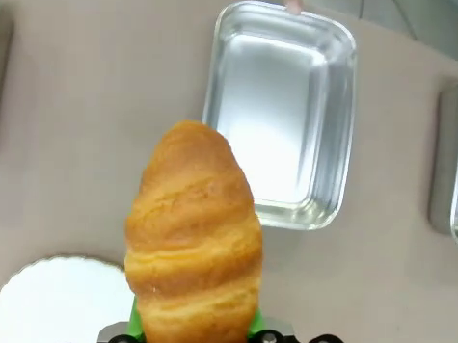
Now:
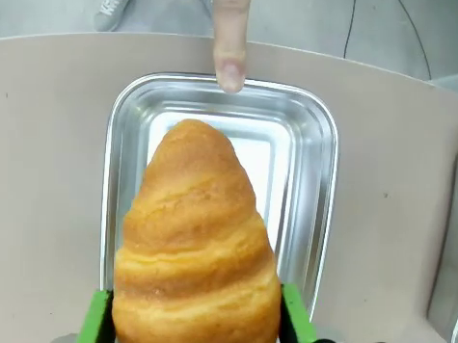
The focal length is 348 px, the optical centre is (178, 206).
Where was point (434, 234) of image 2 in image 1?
[427, 150]
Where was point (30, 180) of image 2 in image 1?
[131, 77]
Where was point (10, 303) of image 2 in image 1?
[94, 180]
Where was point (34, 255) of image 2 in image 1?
[126, 136]
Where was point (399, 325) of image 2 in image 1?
[406, 222]
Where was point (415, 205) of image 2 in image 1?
[411, 125]
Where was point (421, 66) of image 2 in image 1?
hidden
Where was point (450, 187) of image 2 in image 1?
[437, 117]
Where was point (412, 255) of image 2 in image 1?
[411, 163]
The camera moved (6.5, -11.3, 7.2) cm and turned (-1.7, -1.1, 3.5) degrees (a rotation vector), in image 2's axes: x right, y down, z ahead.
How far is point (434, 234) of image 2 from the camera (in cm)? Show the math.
Match in image 1: (427, 150)
Lens distortion: too large to triangulate
Estimated depth ≈ 23.7 cm
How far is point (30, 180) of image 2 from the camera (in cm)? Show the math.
Match in image 1: (131, 77)
Lens distortion: too large to triangulate
Estimated depth ≈ 24.6 cm
